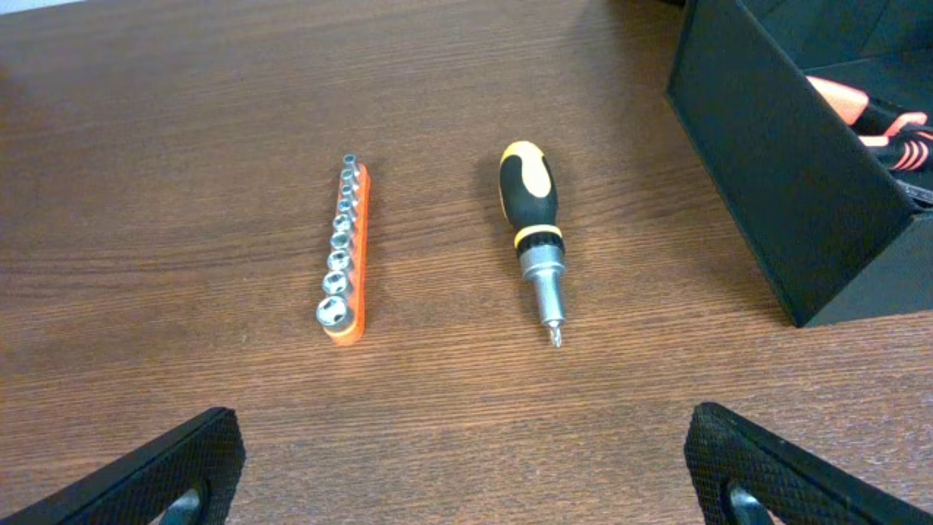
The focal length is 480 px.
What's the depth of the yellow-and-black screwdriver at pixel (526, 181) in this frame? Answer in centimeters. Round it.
25 centimeters.

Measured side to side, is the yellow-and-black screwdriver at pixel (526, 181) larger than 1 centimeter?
Yes.

